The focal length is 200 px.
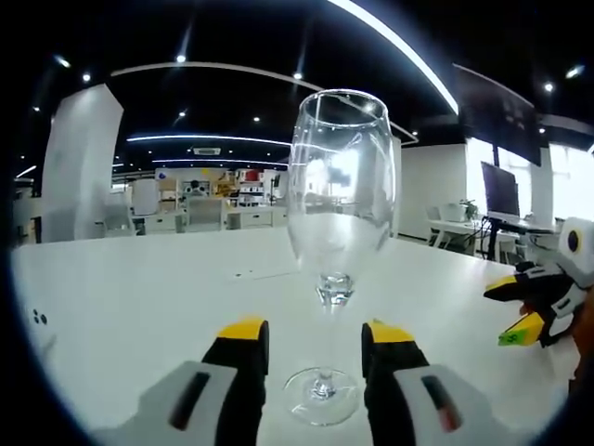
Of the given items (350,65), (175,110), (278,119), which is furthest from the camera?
(278,119)

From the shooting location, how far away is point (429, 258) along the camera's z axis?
54.4 cm

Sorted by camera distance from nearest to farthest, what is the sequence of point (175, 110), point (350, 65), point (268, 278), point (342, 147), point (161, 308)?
point (342, 147) < point (161, 308) < point (268, 278) < point (350, 65) < point (175, 110)

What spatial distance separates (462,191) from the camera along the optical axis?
11.712 ft

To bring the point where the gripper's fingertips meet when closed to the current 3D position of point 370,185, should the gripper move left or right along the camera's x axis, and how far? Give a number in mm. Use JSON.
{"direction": "right", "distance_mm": 28}

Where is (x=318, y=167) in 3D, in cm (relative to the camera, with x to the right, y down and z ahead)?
(0.3, -2.6, 7.9)

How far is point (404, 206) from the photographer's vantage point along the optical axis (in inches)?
203.49

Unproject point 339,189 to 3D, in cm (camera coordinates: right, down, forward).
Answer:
(1.2, -1.7, 7.9)

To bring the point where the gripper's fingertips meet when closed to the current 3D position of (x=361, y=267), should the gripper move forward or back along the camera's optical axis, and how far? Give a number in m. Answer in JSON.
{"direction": "back", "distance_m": 0.032}

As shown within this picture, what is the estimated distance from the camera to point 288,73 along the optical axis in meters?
2.217

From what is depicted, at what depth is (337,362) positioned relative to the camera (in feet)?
0.567

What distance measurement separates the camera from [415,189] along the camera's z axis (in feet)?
15.783

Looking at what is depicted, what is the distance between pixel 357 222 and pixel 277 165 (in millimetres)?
6305

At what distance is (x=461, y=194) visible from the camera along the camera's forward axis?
3.600 meters

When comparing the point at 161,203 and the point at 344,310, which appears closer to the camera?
the point at 344,310

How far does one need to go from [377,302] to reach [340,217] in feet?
0.901

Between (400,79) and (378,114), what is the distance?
10.850 feet

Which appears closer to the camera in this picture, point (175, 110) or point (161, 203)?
point (161, 203)

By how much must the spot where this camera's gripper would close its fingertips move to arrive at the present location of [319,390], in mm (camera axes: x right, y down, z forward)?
(11, 97, 10)

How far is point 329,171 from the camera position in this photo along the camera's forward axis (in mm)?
78

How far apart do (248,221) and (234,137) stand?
331.6 centimetres

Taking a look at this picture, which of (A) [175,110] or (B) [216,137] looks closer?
(A) [175,110]

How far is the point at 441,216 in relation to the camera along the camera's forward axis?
230.2 cm

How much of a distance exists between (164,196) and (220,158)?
3430mm

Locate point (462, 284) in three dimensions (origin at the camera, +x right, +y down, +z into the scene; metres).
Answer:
(0.348, 0.127, 0.335)

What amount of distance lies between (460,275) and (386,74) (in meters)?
3.034

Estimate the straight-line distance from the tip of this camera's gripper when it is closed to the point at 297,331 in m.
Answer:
0.133
